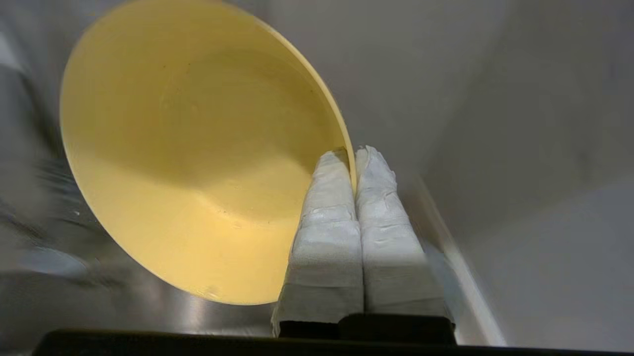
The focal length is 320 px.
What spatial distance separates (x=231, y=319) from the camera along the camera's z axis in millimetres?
511

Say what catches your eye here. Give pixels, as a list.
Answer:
- yellow bowl (197,167)

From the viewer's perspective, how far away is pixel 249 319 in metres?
0.512

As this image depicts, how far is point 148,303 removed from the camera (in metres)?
0.474
